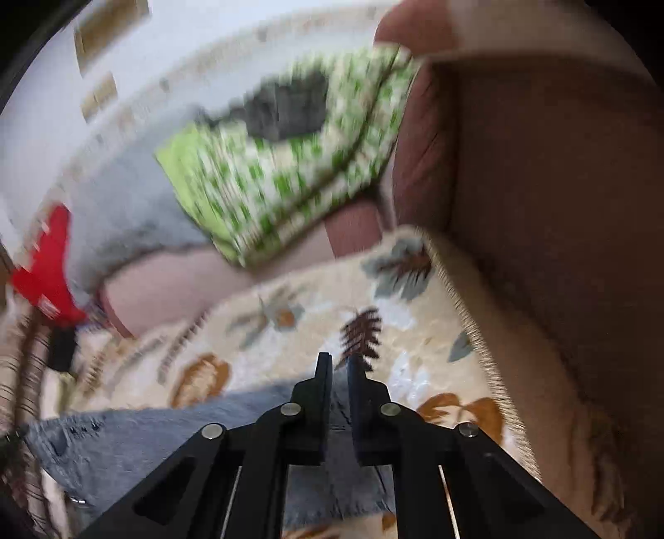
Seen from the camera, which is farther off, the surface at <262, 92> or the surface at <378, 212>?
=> The farther one is the surface at <378, 212>.
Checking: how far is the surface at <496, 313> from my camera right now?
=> About 11.2 inches.
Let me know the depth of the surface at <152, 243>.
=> It's roughly 17.1 inches from the lens.
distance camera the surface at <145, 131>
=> Its depth is about 16.0 inches.
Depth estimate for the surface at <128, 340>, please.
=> Roughly 19.0 inches.
